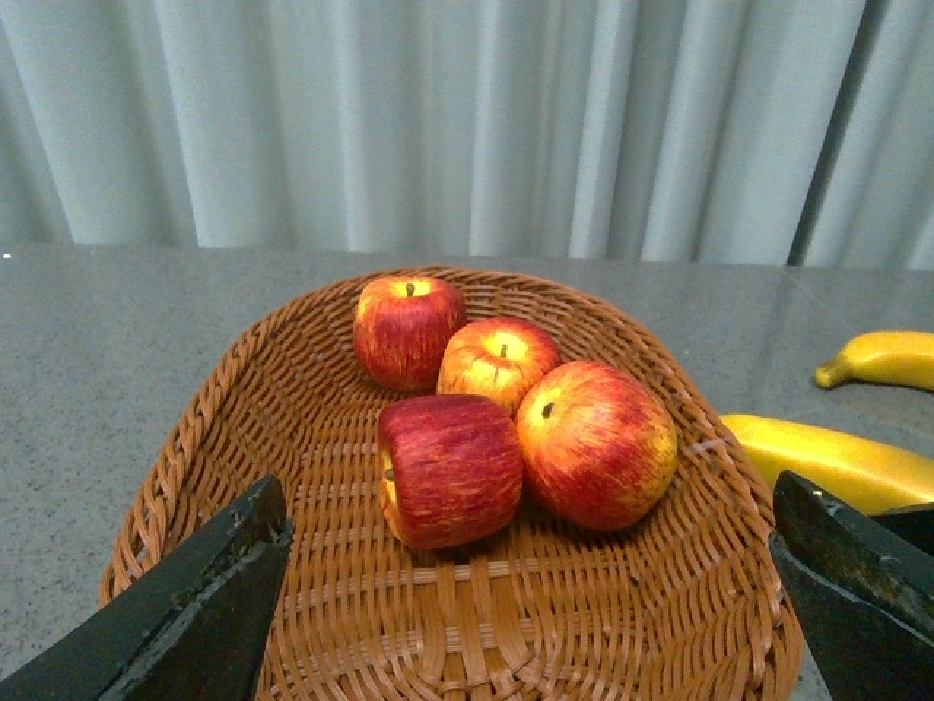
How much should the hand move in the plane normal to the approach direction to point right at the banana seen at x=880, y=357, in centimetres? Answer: 28.7cm right, 13.5cm down.
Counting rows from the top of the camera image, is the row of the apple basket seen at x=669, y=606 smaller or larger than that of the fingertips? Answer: Larger.
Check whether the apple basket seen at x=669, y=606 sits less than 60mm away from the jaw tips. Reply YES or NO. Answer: NO.
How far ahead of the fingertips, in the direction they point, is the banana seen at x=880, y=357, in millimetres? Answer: Approximately 279mm.
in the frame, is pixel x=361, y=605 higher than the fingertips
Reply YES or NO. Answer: NO.
